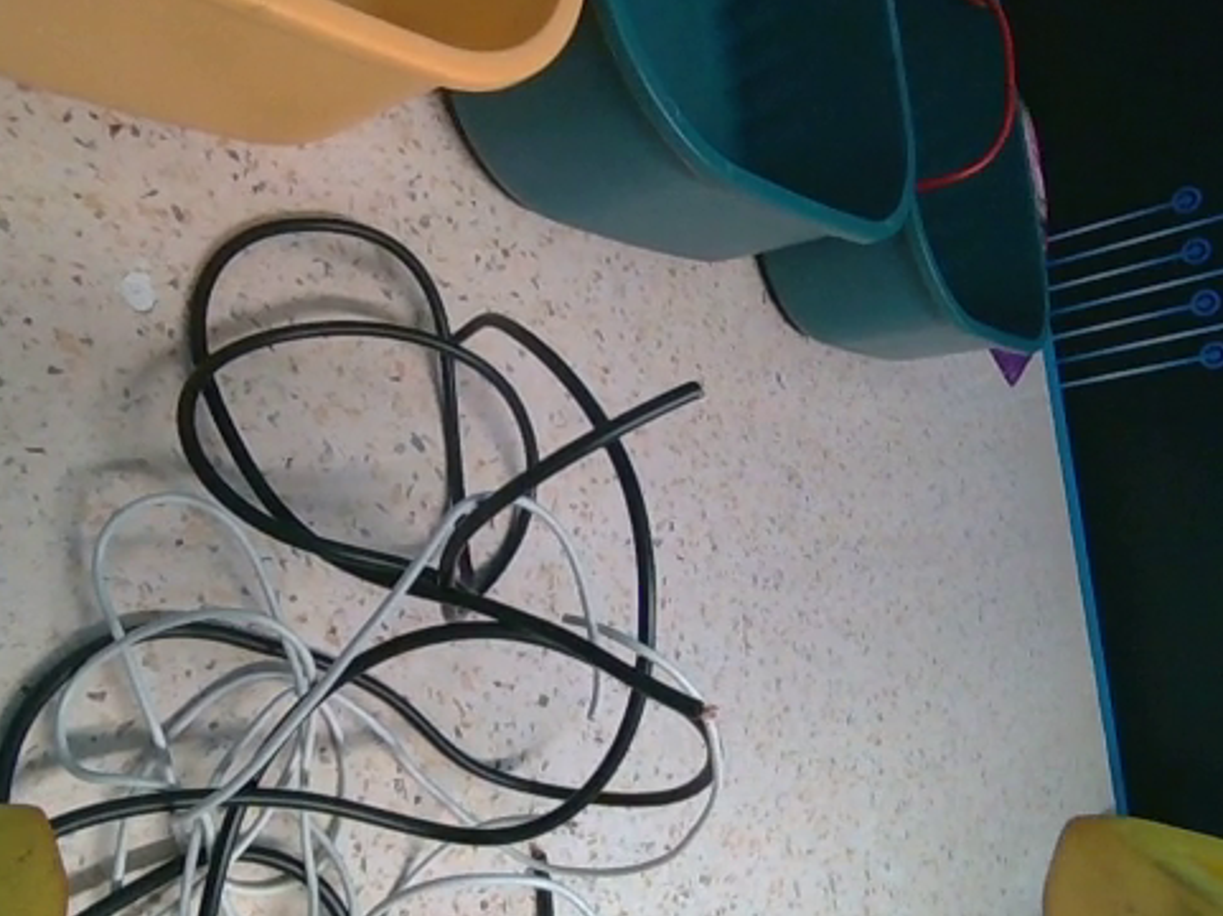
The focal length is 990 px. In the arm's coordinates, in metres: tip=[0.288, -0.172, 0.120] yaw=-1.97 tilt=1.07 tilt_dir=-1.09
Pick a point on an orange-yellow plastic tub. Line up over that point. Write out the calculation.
Orange-yellow plastic tub: pixel (273, 19)
Going straight down, the gripper lands at: (94, 826)
Offset right in the image: about -0.012 m (as if seen from straight overhead; perspective puts the point's pixel right of the landing spot)
Offset up in the image: about 0.113 m
Image right, in the arm's axes = (cos(yaw), sin(yaw)) = (cos(-1.97), sin(-1.97)) = (-0.389, -0.921)
Image up, in the arm's axes = (-sin(yaw), cos(yaw)) = (0.921, -0.389)
Move = offset right * image right + offset up * image up = -0.012 * (-0.389, -0.921) + 0.113 * (0.921, -0.389) = (0.109, -0.033) m
Target = tip + move = (0.288, -0.172) + (0.109, -0.033) = (0.397, -0.205) m
Length of the move = sqrt(0.109^2 + (-0.033)^2) = 0.114 m
Lined up before moving (within 0.02 m)? 0.114 >= 0.02, so no
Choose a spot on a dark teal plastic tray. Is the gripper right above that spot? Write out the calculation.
Dark teal plastic tray: pixel (720, 115)
Going straight down, the gripper lands at: (94, 826)
Offset right in the image: about 0.196 m
Offset up in the image: about 0.237 m
Image right, in the arm's axes = (cos(yaw), sin(yaw)) = (cos(-1.97), sin(-1.97)) = (-0.389, -0.921)
Image up, in the arm's axes = (-sin(yaw), cos(yaw)) = (0.921, -0.389)
Move = offset right * image right + offset up * image up = 0.196 * (-0.389, -0.921) + 0.237 * (0.921, -0.389) = (0.142, -0.273) m
Target = tip + move = (0.288, -0.172) + (0.142, -0.273) = (0.430, -0.445) m
Length of the move = sqrt(0.142^2 + (-0.273)^2) = 0.308 m
Lined up (within 0.02 m)? 0.308 >= 0.02, so no
